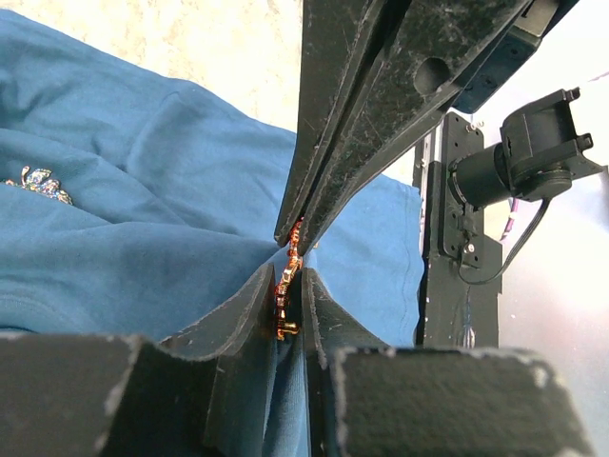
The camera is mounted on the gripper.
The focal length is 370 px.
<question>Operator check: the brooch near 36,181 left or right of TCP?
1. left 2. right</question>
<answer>1. left</answer>
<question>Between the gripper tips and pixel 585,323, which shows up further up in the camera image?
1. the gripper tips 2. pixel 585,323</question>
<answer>1. the gripper tips</answer>
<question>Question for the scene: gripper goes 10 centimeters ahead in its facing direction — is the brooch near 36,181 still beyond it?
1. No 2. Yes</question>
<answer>1. No</answer>
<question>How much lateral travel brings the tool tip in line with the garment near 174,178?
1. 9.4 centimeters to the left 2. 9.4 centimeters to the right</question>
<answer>1. 9.4 centimeters to the left</answer>
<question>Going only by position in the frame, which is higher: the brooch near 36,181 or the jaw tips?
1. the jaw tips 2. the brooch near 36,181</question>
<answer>2. the brooch near 36,181</answer>
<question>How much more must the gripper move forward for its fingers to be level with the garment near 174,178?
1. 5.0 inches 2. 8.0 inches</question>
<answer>1. 5.0 inches</answer>
